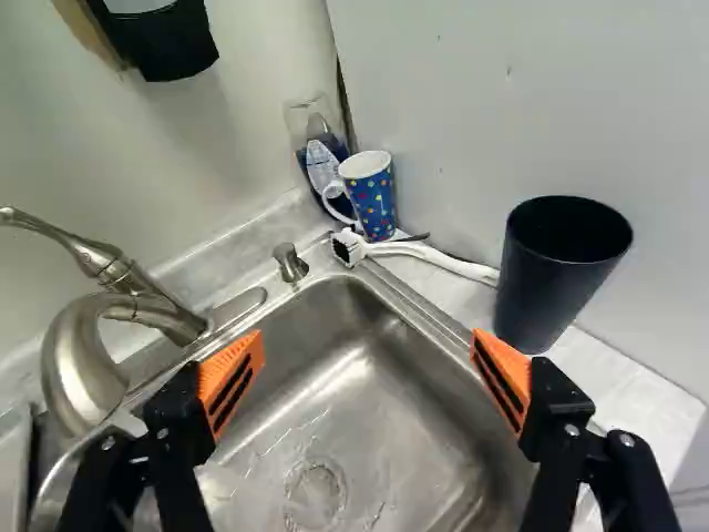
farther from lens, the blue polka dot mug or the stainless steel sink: The stainless steel sink
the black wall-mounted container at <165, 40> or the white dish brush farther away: The white dish brush
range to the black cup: 264mm
